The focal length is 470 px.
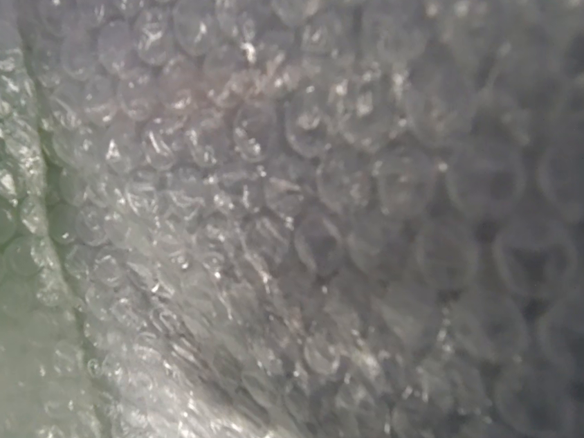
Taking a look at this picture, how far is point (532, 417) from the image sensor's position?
0.078 m

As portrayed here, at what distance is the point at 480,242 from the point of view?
0.251ft

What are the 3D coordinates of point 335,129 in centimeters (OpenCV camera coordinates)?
(0.6, -1.3, 7.9)

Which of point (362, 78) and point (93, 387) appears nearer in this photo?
point (362, 78)

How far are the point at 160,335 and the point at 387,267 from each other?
0.050m

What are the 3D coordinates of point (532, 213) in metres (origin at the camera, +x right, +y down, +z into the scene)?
(0.031, 0.000, 0.073)

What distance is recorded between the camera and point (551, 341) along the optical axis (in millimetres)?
76

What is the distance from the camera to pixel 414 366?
83 mm

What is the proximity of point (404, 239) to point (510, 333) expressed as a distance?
19 mm

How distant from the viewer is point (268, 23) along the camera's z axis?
0.078 metres

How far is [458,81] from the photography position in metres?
0.073

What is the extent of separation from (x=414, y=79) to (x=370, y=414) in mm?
53

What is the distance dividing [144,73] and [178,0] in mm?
14

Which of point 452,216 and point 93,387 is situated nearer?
point 452,216

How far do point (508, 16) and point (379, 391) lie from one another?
56 mm

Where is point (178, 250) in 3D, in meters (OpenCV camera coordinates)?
(-0.023, 0.006, 0.093)

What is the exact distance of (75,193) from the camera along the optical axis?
0.098 meters

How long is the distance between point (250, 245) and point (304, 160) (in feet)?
0.059

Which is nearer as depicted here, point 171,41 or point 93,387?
point 171,41

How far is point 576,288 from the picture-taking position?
0.240 ft

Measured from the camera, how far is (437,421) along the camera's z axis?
0.083 meters
